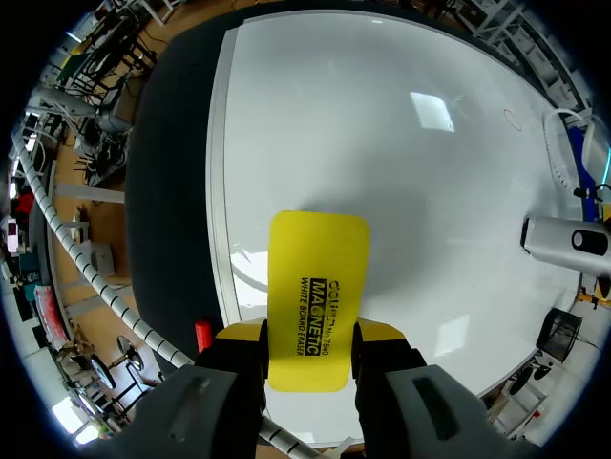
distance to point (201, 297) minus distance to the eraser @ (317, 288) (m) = 0.067
